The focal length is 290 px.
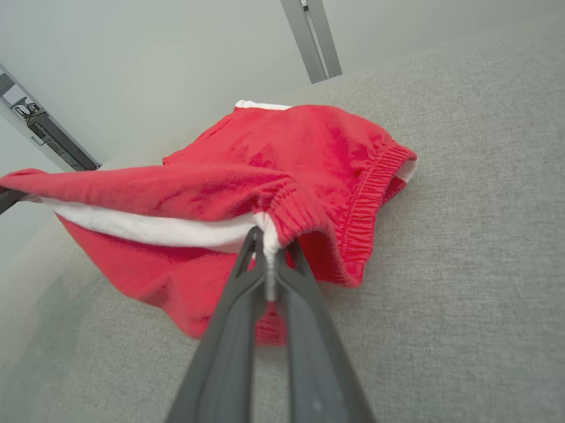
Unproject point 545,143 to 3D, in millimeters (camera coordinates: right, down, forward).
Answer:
(162, -42, 186)

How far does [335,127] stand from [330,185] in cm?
4.9

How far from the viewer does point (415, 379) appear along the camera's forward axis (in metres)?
0.14

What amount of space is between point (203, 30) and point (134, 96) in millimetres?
342

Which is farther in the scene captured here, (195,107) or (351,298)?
(195,107)

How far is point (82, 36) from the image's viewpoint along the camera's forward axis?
0.75 m

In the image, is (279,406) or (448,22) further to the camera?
(448,22)

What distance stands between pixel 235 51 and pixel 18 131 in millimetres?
703

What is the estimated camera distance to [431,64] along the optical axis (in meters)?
0.31

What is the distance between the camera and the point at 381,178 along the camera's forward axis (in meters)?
0.17

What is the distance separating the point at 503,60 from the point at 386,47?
41.7 centimetres

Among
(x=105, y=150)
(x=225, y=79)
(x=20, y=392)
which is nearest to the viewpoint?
(x=20, y=392)

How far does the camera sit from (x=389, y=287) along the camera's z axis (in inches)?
6.57

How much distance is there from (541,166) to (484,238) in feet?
0.20

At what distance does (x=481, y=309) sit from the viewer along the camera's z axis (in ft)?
0.47

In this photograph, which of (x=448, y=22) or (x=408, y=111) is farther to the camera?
(x=448, y=22)

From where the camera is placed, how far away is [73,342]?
0.25 metres

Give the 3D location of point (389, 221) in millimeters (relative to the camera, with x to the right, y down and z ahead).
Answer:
(68, 6, 193)

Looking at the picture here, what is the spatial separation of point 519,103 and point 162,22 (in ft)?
2.52

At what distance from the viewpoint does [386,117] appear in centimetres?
26.8

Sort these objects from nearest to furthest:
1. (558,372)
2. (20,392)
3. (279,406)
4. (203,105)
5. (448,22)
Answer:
(558,372)
(279,406)
(20,392)
(448,22)
(203,105)

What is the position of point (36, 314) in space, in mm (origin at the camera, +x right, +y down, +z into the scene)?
(-287, 120, 311)

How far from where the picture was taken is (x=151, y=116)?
91.2 centimetres
